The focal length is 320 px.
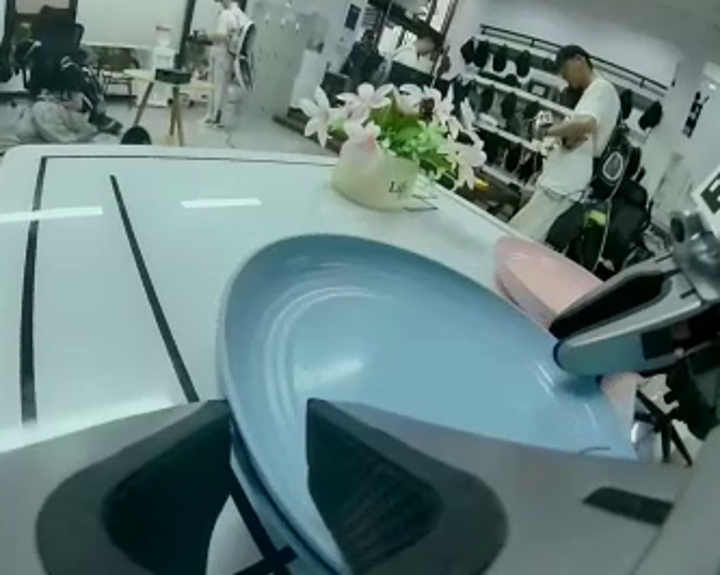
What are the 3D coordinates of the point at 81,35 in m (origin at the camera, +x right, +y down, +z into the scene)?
(-2.505, -2.393, 1.771)

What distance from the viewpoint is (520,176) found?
10.222 ft

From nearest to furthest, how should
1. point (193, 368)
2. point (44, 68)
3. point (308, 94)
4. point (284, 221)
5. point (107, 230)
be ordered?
point (193, 368), point (107, 230), point (284, 221), point (44, 68), point (308, 94)

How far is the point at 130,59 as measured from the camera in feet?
10.219

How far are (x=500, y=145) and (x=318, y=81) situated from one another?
11.705 feet

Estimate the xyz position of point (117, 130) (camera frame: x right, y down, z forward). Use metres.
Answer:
(-2.153, -1.424, 2.203)

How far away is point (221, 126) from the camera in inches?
139.28

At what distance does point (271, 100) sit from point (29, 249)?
18.156ft

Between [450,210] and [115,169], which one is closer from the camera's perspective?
[115,169]

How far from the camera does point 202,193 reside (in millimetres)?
320

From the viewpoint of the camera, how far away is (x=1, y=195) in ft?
0.573

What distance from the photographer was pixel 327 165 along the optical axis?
0.568 metres

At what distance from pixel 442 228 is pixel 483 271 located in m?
0.110

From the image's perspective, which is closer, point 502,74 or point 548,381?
point 548,381

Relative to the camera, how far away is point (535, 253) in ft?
1.581

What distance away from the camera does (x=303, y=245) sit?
15.6cm

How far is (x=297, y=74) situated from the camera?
15.297 ft

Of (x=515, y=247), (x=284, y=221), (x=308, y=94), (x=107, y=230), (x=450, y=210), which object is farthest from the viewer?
(x=308, y=94)

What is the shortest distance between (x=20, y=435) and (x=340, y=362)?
0.153 m

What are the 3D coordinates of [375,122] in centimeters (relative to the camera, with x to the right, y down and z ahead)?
(2.8, -21.7, 40.8)

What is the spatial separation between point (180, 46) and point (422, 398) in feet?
18.400

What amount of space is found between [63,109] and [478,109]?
139.53 inches

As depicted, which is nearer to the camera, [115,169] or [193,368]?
[193,368]
